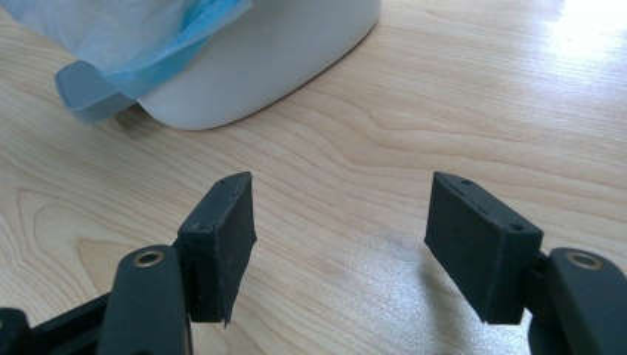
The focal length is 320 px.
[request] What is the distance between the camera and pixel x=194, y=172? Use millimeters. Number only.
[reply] 167
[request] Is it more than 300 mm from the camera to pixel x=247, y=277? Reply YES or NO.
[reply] NO
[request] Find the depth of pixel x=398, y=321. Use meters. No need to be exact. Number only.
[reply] 0.11
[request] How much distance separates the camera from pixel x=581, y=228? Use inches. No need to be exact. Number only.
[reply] 4
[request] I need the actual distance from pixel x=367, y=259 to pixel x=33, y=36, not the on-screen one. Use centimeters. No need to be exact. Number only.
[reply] 42
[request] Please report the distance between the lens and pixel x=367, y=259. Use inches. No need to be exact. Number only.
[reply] 5
